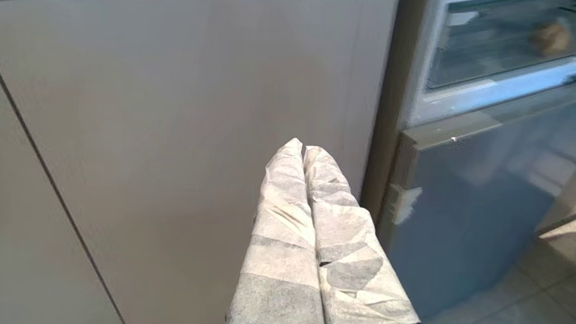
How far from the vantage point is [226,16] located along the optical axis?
476mm

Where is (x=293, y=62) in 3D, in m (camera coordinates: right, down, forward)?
(0.005, -0.145, 0.557)

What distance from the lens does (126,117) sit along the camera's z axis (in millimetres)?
487

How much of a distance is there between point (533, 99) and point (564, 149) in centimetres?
20.1

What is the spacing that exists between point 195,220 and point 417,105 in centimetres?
44.9

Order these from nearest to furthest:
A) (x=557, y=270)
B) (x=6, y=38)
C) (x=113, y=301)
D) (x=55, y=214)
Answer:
1. (x=6, y=38)
2. (x=55, y=214)
3. (x=113, y=301)
4. (x=557, y=270)

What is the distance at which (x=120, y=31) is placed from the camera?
0.430 metres

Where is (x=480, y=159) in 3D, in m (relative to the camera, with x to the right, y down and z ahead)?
(0.383, -0.004, 0.771)

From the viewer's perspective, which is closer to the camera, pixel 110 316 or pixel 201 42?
pixel 201 42

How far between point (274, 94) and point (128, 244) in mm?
342

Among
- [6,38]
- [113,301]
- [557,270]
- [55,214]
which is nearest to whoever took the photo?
[6,38]

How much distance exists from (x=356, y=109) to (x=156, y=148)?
0.344m

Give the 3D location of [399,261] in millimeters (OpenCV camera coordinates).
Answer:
(254, 231, 877)

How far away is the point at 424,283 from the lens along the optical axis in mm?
1032

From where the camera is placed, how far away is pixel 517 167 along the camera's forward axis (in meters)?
0.864

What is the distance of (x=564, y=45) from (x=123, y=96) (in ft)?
2.960

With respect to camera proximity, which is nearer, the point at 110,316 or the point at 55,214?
the point at 55,214

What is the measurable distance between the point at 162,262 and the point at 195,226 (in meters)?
0.096

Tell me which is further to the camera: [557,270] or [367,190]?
[557,270]

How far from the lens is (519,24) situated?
741 mm

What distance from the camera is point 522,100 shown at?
2.661ft

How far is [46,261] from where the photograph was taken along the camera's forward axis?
55.2cm

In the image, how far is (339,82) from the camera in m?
0.617
